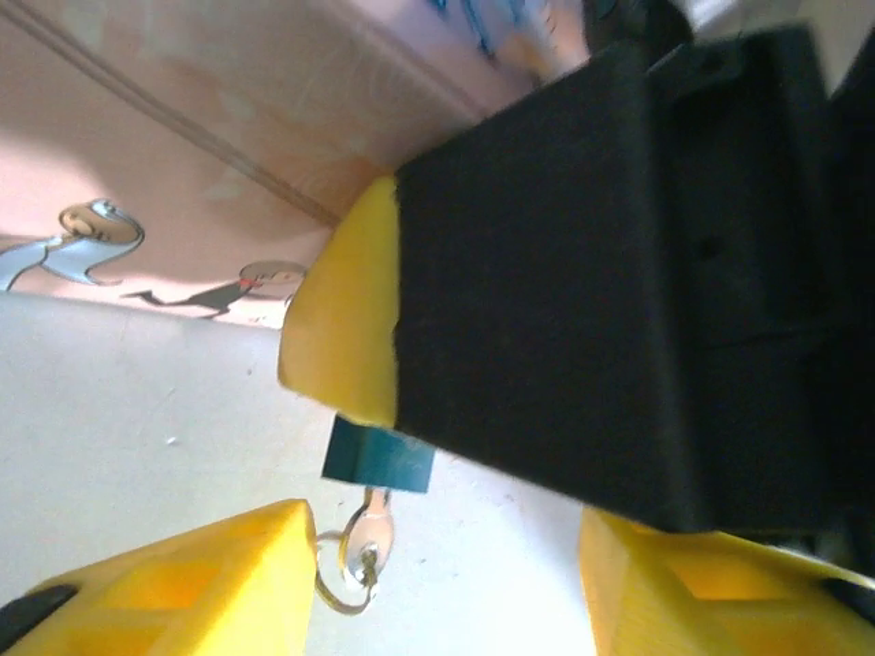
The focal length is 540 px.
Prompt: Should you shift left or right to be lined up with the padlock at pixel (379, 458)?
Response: left

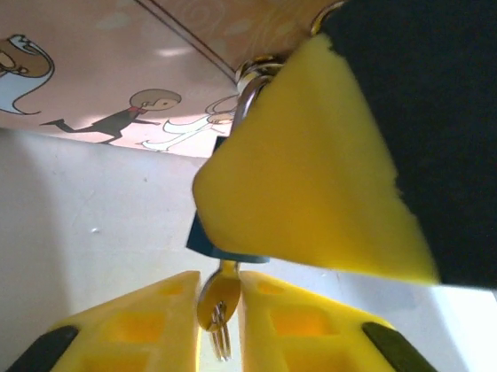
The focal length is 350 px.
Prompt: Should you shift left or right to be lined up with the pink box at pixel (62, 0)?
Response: left

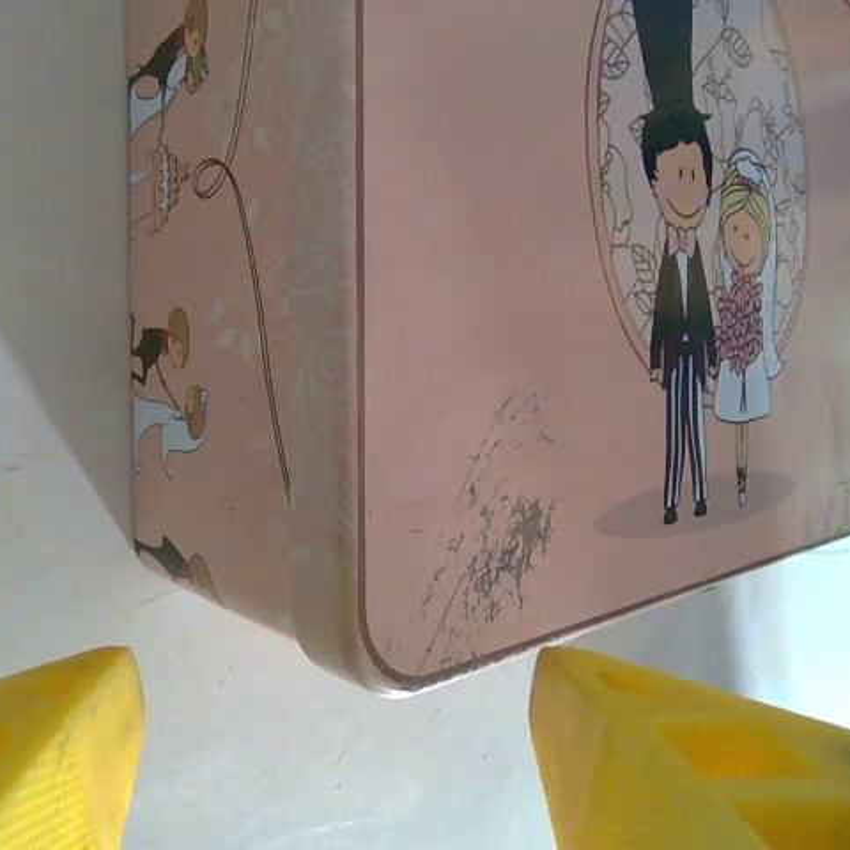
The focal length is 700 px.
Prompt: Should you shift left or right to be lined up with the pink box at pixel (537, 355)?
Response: right

